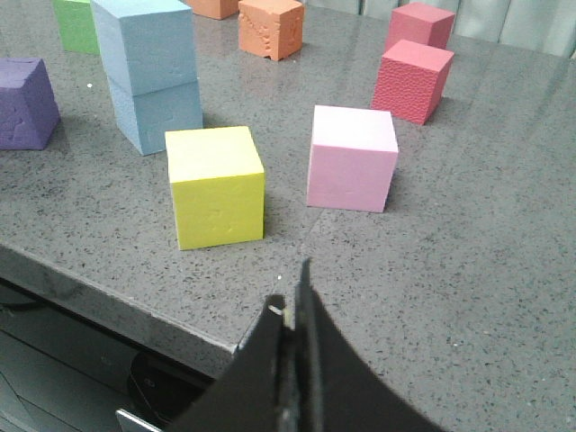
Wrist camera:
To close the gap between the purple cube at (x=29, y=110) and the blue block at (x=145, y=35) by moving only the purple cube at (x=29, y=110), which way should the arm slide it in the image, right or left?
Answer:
Right
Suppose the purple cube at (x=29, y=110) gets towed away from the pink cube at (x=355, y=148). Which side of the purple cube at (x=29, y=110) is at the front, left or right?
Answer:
Left
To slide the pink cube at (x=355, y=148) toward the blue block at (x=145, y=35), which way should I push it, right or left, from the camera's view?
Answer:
Left
